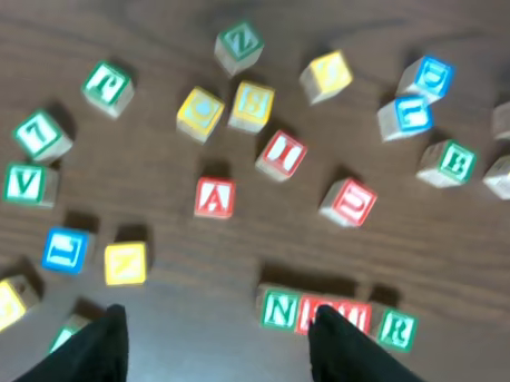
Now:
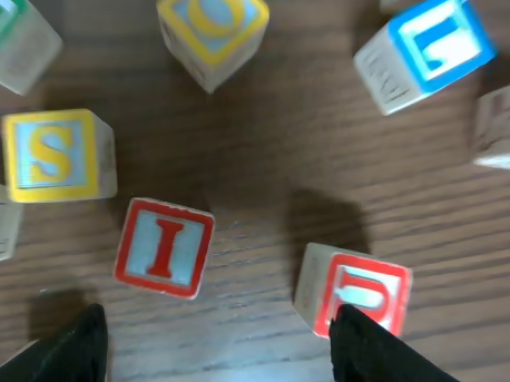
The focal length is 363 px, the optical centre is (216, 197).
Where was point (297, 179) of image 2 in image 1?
[337, 155]
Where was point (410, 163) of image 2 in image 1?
[388, 165]
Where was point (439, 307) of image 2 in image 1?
[382, 233]
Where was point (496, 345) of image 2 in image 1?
[402, 260]
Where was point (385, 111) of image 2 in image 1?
[384, 138]
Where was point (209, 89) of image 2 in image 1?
[312, 103]
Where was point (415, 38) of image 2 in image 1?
[403, 110]
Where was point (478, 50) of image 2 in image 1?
[426, 122]
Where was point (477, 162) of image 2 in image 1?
[417, 174]
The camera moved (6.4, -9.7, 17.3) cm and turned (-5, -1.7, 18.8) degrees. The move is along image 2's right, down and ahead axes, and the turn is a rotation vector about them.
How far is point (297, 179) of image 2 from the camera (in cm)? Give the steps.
Same point in image 1: (337, 155)
Lens distortion: small
Without the rotation = (337, 155) rotated by (5, 1.7, -18.8) degrees = (325, 83)
Disparity in y = 83 − 179 = -96 px
Pixels from centre = 83 − 197 = -114 px
Depth = (focal length × move down − pixels from centre × move ahead) / disparity = (363 × (-9.7) − (-114) × 17.3) / (-96) = (-3521.1 − (-1972.2)) / (-96) = -1548.9 / (-96) = 16.1 cm
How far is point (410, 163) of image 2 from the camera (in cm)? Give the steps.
Same point in image 1: (388, 165)
Lens distortion: small
Without the rotation = (388, 165) rotated by (5, 1.7, -18.8) degrees = (379, 75)
Disparity in y = 75 − 163 = -88 px
Pixels from centre = 75 − 197 = -122 px
Depth = (focal length × move down − pixels from centre × move ahead) / disparity = (363 × (-9.7) − (-122) × 17.3) / (-88) = (-3521.1 − (-2110.6)) / (-88) = -1410.5 / (-88) = 16.0 cm
